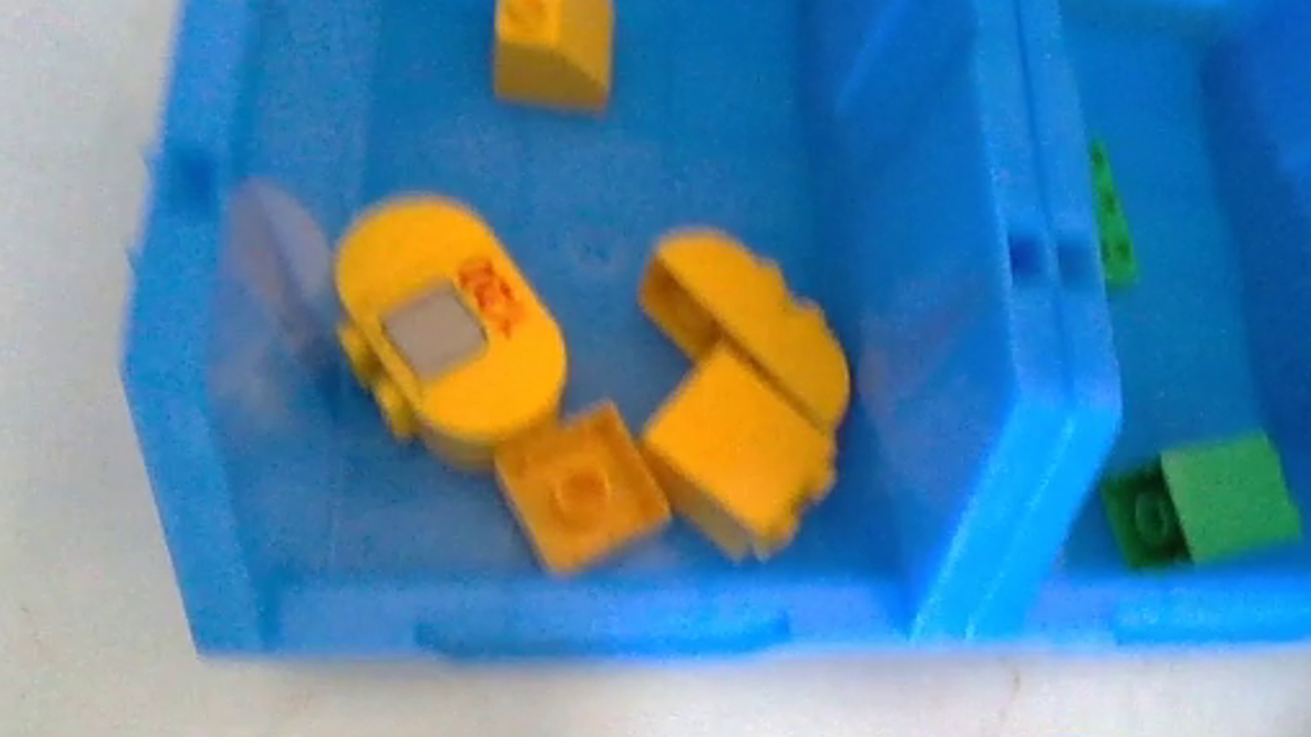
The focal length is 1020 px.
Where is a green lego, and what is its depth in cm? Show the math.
Pixel: (1209, 501)
Opposite edges: (1112, 523), (1282, 484)
Size in the image = √((1282 − 1112)² + (523 − 484)²) = 174 px
Physical size ≈ 4.8 cm
Depth = focal length × physical size ÷ size in the image = 1020 × 4.8 ÷ 174 = 28.1 cm
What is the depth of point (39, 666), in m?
0.224
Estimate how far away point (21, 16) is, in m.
0.264
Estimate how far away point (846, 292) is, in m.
0.274
